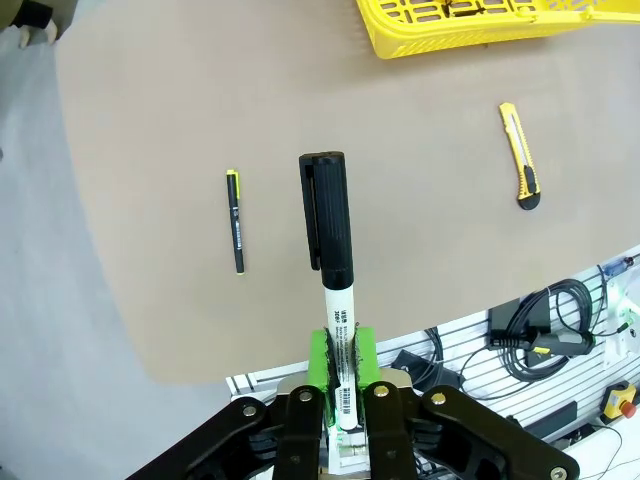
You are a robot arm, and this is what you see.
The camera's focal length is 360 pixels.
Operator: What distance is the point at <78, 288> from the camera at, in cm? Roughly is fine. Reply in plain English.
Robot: The distance between the lens and the point at <78, 288> is 141 centimeters.
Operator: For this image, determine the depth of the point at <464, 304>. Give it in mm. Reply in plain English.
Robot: The point at <464, 304> is at a depth of 466 millimeters.
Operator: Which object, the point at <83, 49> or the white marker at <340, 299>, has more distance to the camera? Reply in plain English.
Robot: Depth comparison of the point at <83, 49> and the white marker at <340, 299>: the farther is the point at <83, 49>.
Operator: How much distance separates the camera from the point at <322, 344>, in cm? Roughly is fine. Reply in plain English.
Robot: Looking through the camera, the point at <322, 344> is about 14 centimeters away.
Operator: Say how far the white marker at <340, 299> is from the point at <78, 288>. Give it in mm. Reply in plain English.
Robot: Measured in 3D, the distance from the white marker at <340, 299> to the point at <78, 288> is 1705 millimeters.
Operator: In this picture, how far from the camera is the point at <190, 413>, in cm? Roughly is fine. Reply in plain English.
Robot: Seen from the camera, the point at <190, 413> lies at a depth of 153 centimeters.
